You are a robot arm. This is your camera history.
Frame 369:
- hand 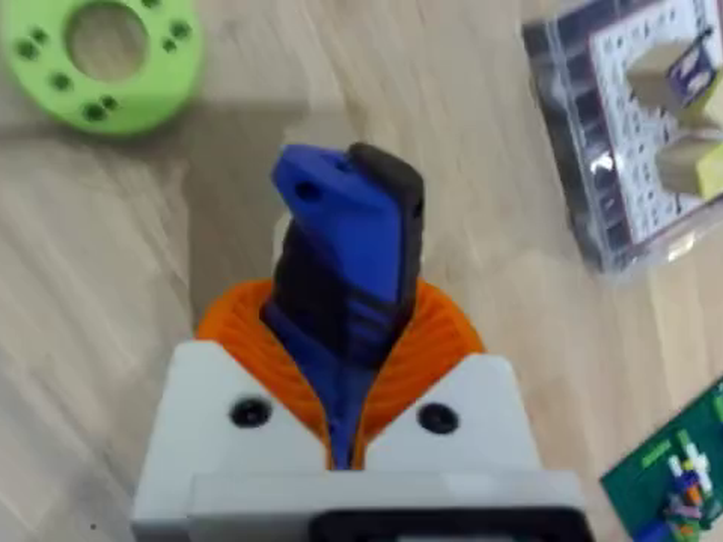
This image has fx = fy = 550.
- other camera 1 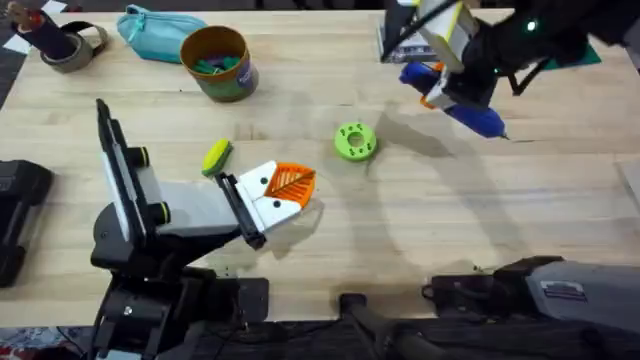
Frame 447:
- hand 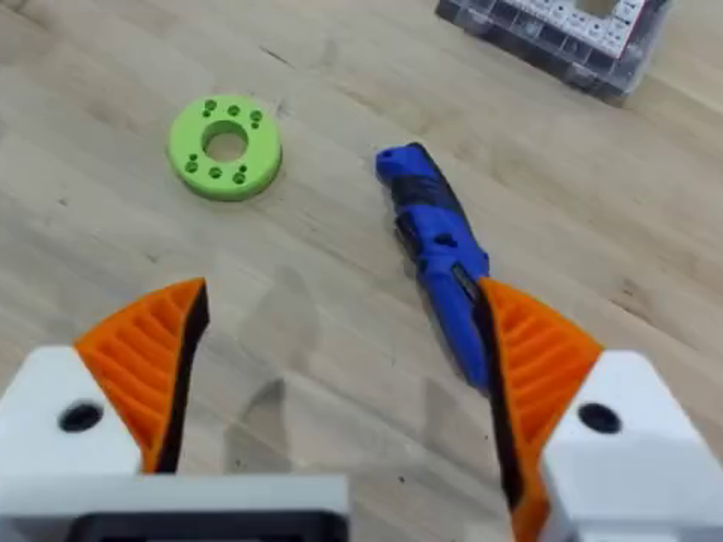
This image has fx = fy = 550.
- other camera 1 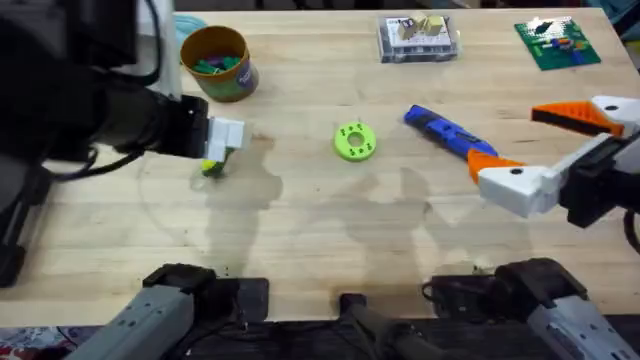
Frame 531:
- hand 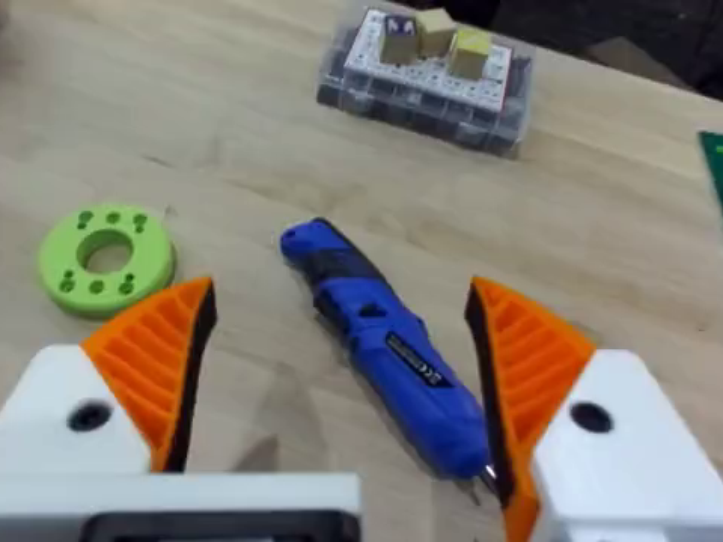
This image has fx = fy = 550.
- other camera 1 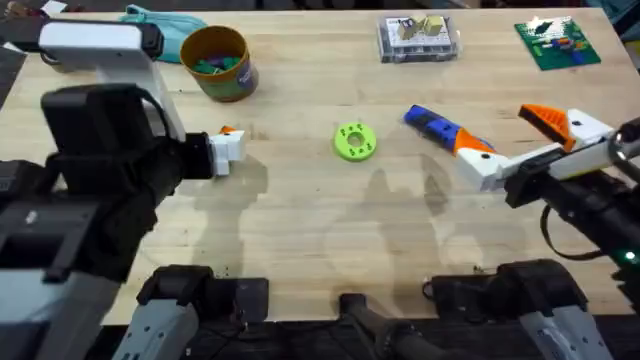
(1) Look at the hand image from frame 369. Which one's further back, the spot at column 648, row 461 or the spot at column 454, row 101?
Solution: That would be the spot at column 648, row 461.
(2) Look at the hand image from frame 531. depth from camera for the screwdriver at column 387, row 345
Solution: Close to 350 millimetres.
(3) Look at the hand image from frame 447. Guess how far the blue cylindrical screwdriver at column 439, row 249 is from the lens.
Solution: The camera is 418 millimetres from the blue cylindrical screwdriver at column 439, row 249.
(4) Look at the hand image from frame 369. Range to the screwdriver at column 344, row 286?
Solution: Somewhere near 179 millimetres.
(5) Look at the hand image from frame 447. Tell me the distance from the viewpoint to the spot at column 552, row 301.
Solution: Roughly 464 millimetres from the viewpoint.
